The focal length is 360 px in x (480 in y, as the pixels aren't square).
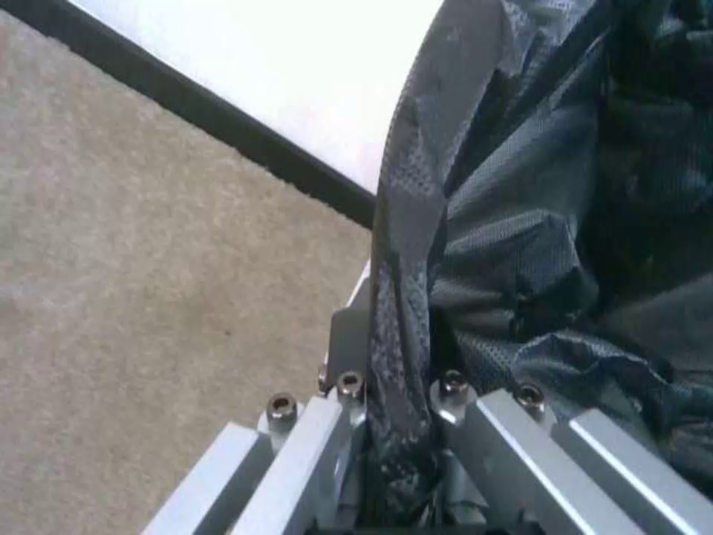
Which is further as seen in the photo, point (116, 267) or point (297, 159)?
point (297, 159)

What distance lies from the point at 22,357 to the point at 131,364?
0.093 meters

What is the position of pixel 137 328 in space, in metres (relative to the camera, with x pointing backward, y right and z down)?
(-0.404, -0.246, 0.050)

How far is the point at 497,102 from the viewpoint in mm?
117

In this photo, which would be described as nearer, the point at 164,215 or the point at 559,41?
the point at 559,41

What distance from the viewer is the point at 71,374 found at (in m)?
0.363

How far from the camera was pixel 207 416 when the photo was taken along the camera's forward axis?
405mm

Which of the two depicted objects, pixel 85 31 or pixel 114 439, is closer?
pixel 114 439

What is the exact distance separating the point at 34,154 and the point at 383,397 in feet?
1.668

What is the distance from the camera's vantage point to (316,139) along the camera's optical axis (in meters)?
0.512

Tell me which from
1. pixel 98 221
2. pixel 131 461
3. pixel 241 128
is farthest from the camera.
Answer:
pixel 241 128

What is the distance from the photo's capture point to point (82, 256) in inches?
15.89

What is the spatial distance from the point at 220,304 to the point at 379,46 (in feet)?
0.986

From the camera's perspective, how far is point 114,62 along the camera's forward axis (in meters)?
0.475

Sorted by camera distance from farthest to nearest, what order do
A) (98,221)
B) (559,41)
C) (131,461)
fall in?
(98,221) > (131,461) > (559,41)

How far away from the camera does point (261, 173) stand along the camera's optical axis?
1.794 feet

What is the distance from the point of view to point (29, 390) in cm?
34.3

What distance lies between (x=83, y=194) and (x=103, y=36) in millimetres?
159

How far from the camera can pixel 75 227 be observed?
16.13 inches

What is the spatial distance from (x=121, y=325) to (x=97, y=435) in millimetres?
88

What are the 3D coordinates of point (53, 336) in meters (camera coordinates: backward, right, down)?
(-0.368, -0.312, 0.052)

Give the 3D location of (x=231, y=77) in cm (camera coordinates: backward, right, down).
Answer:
(-46.8, -16.2, -18.7)

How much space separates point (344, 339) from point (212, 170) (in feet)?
1.483
